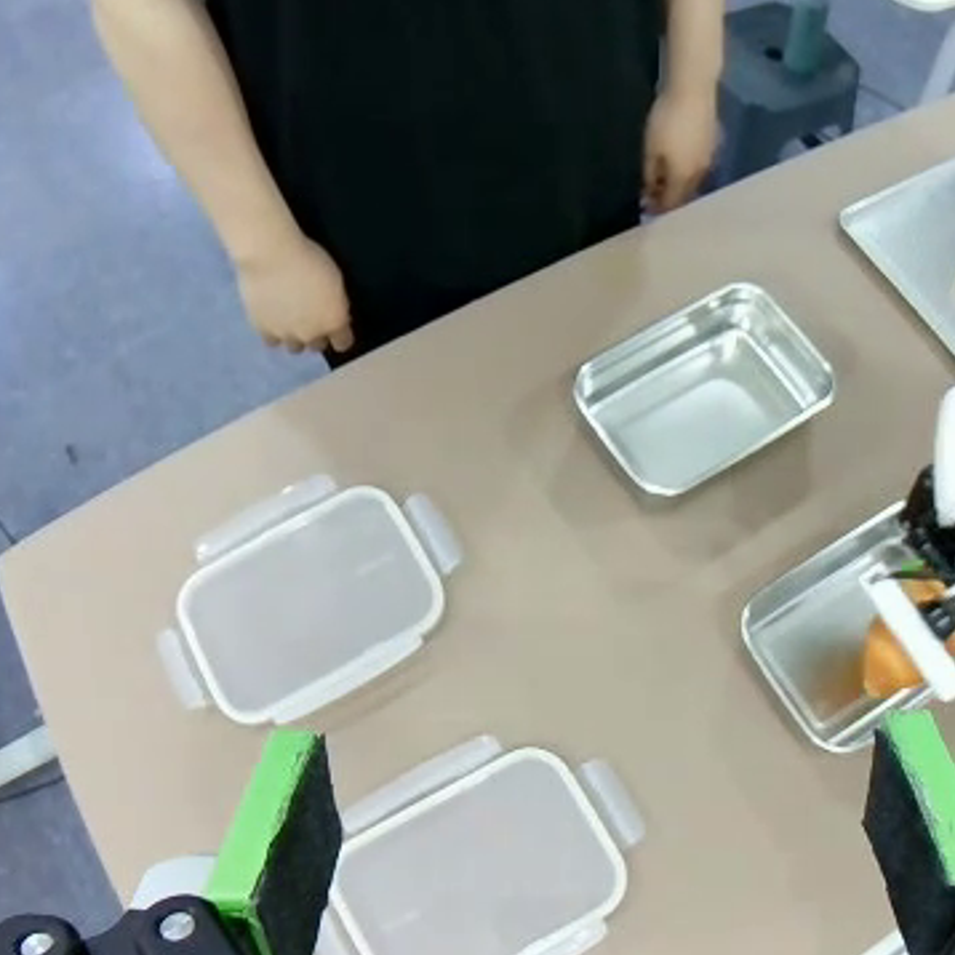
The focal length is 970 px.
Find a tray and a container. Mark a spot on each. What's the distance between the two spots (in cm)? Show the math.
Tray: pixel (724, 377), depth ≈ 79.2 cm
Container: pixel (316, 590), depth ≈ 69.3 cm
Difference across the image ≈ 35.4 cm
Depth difference = 79.2 - 69.3 = 9.9 cm
Total distance = √(difference across the image² + depth difference²) = √(35.4² + 9.9²) = 36.8 cm
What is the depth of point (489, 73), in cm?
66.4
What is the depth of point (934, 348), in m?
0.817
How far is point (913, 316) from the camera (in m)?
0.829
